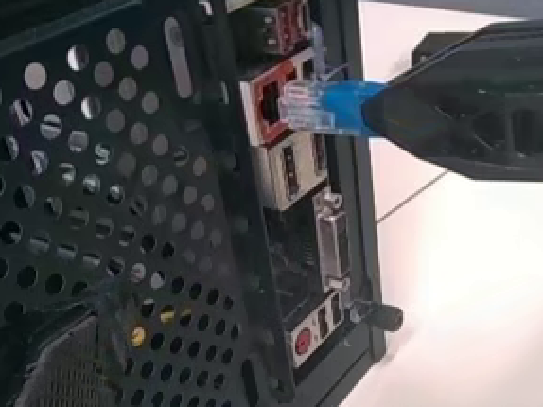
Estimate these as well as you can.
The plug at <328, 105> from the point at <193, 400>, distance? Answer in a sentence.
It's about 91 mm.
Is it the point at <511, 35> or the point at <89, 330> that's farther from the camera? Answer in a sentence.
The point at <511, 35> is more distant.
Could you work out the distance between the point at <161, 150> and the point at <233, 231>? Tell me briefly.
roughly 37 mm
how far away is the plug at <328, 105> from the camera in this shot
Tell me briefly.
184 mm.
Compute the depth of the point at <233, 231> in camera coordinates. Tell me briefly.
Approximately 205 mm.
